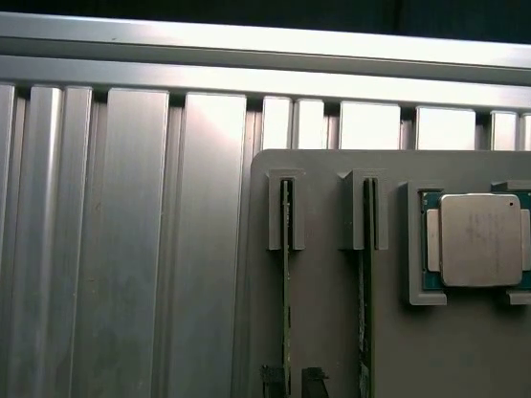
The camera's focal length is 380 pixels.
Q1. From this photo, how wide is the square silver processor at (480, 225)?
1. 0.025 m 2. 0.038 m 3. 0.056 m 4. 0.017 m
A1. 2

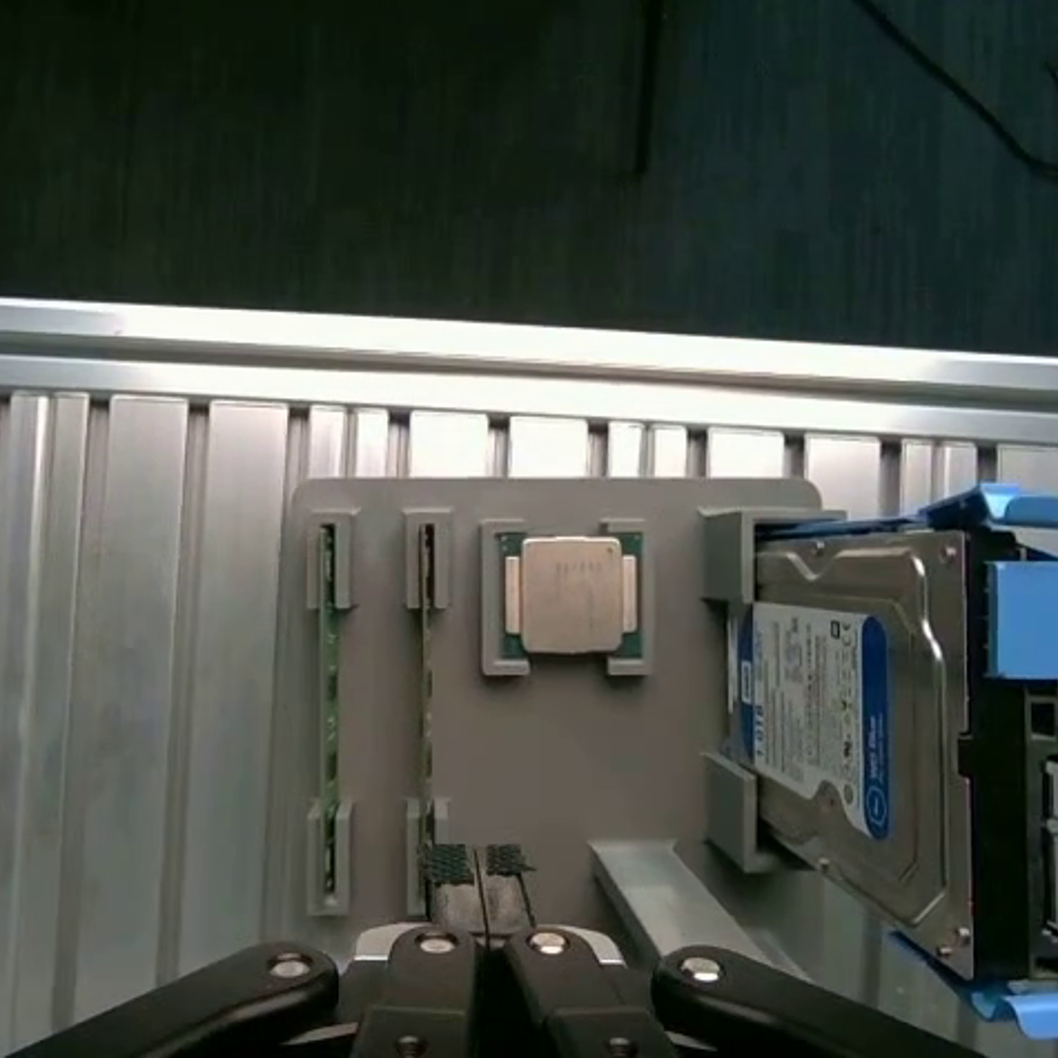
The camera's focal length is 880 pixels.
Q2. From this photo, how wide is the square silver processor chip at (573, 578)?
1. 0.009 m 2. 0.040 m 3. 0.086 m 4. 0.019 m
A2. 2

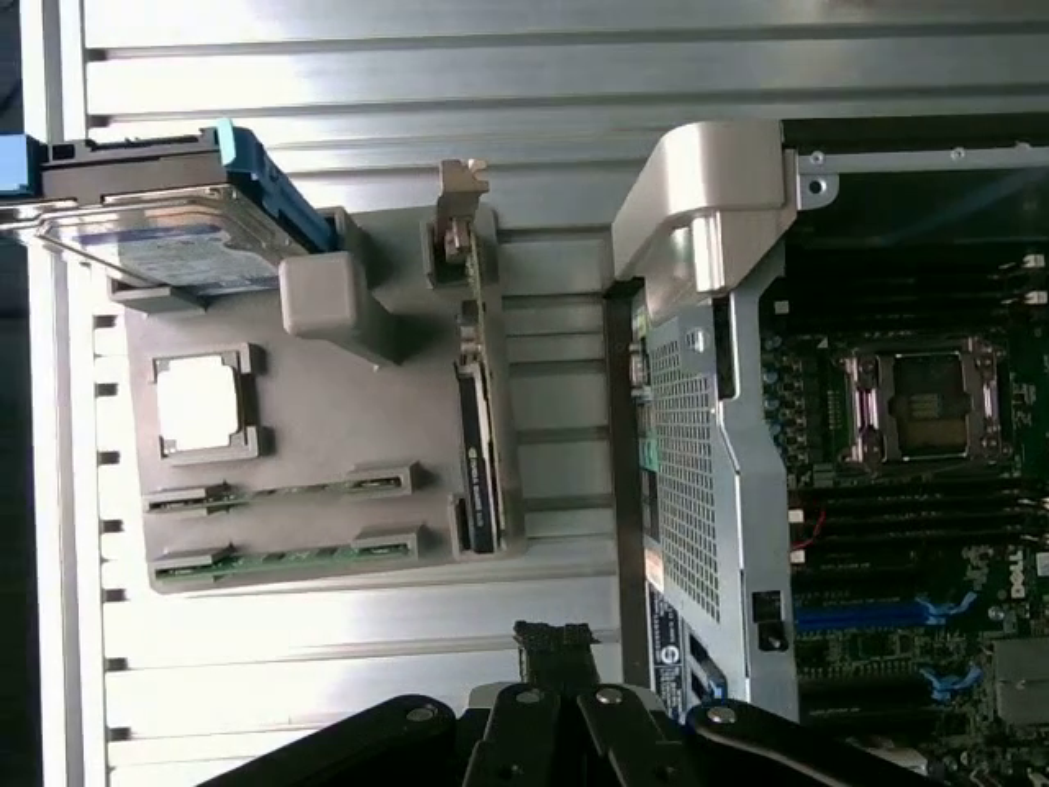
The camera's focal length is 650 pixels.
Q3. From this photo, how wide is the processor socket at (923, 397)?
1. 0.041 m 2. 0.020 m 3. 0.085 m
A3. 3

